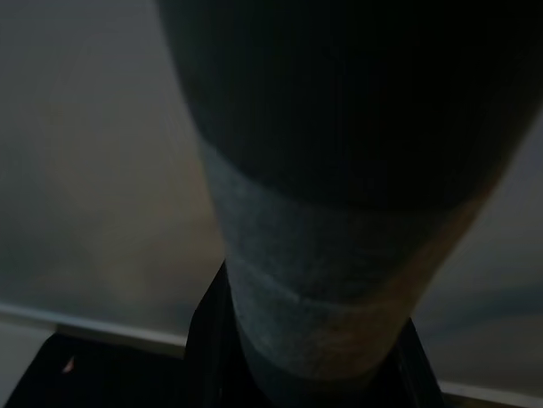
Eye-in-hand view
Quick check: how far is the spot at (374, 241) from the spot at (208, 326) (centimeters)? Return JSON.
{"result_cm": 3.6}
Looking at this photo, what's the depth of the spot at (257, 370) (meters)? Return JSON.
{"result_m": 0.068}
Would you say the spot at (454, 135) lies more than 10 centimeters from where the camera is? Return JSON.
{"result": false}
